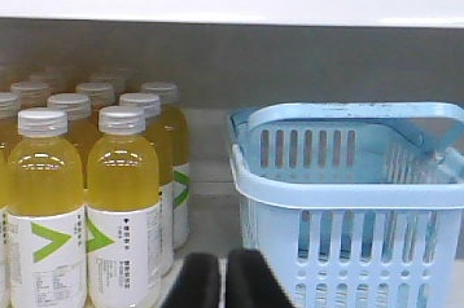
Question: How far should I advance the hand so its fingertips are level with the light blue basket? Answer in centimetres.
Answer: 31.7 centimetres ahead.

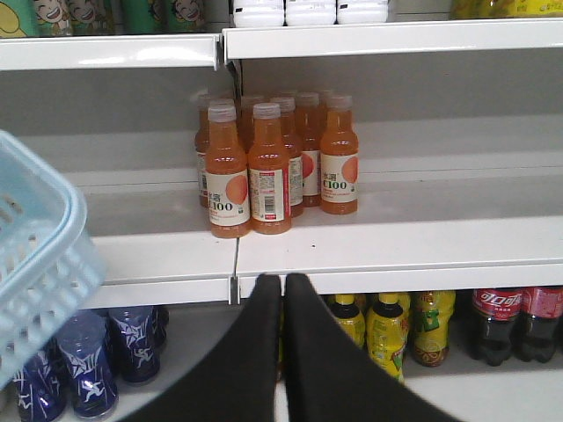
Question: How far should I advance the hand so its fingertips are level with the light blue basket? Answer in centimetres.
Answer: 19.6 centimetres ahead.

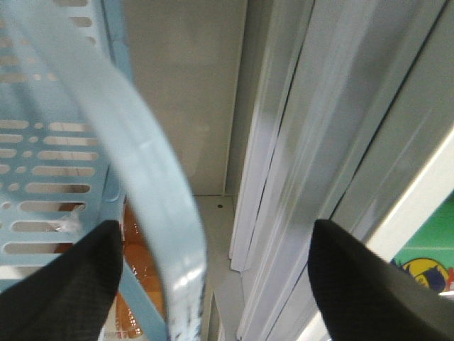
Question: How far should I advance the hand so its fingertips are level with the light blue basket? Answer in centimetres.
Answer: 21.3 centimetres ahead.

